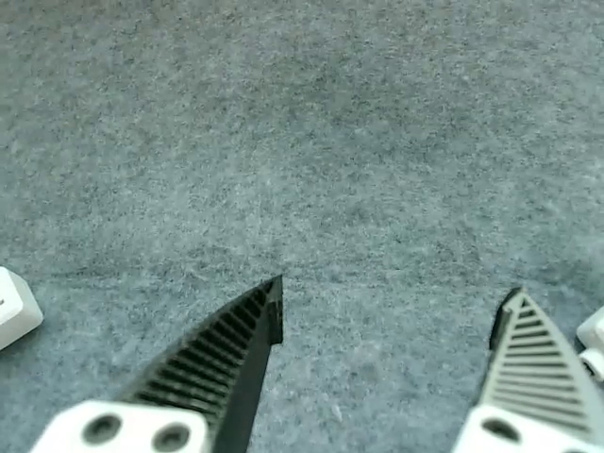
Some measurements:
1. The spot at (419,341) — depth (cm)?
18cm
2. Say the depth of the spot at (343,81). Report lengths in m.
0.24m
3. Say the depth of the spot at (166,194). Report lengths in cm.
22cm
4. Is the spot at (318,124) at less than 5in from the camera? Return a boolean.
False
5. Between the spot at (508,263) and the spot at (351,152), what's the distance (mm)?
92mm
